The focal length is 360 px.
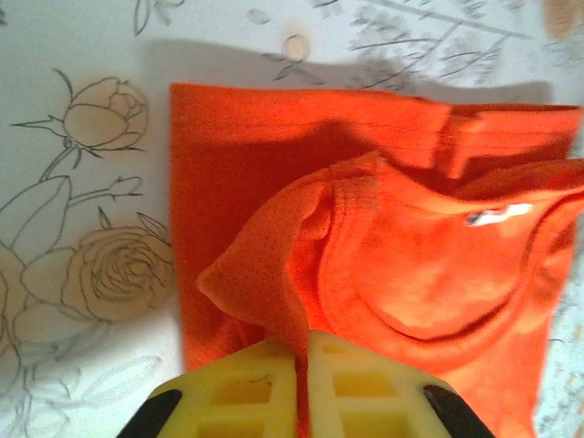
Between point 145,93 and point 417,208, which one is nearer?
point 145,93

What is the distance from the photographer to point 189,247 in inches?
3.92

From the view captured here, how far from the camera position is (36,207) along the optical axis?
80 mm

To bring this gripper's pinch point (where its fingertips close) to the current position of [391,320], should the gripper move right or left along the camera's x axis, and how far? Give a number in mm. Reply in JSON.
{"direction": "right", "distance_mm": 34}

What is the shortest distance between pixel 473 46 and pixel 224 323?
156 mm

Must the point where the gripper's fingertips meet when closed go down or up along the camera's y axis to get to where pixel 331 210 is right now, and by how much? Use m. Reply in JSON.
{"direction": "up", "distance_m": 0.037}

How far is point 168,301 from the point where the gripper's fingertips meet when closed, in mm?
40

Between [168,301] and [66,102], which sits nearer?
[66,102]

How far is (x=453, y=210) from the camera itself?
0.140 m

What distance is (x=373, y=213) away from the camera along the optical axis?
0.116 metres

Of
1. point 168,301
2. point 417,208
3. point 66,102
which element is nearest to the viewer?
point 66,102

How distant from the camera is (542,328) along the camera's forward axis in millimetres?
212

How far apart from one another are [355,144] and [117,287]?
3.35 inches

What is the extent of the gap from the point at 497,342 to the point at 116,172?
18.6 cm

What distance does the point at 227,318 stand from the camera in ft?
0.344

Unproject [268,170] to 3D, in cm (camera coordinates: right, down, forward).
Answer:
(-0.8, -1.5, 10.8)

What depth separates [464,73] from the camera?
0.514ft

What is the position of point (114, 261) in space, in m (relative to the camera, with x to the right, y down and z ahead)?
(-0.047, 0.011, 0.091)

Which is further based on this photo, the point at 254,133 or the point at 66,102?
the point at 254,133

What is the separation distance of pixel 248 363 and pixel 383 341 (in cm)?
7.5

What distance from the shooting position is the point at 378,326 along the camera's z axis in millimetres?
130

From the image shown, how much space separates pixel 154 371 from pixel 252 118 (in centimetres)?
7.8

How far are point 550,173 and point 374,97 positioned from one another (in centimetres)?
10.7

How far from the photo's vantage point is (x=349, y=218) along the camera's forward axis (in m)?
0.111

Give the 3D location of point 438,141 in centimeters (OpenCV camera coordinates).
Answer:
(5.7, -3.1, 14.0)

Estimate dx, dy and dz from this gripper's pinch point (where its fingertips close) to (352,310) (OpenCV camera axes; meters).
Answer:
(0.018, -0.003, 0.029)

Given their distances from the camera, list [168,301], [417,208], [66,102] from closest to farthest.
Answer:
[66,102] < [168,301] < [417,208]
